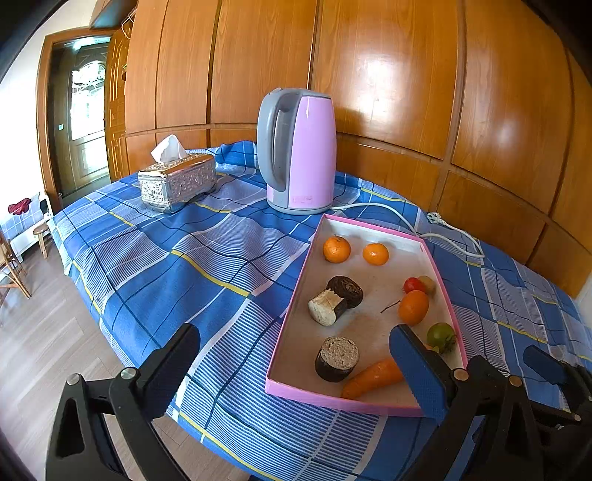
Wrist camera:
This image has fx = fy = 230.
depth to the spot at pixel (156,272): 27.6 centimeters
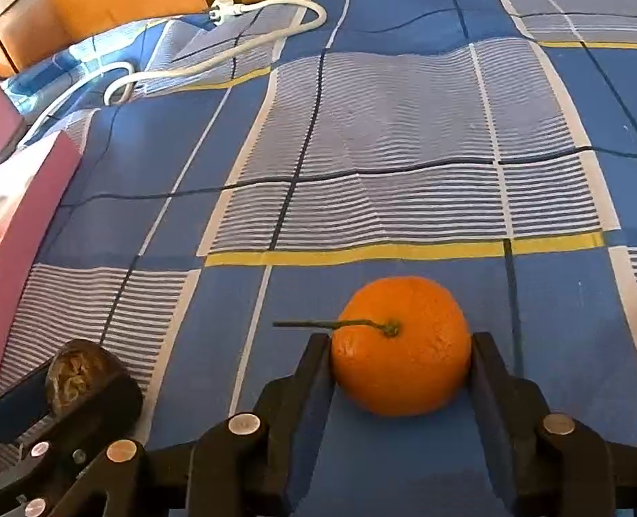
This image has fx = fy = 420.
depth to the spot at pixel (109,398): 13.4 centimeters
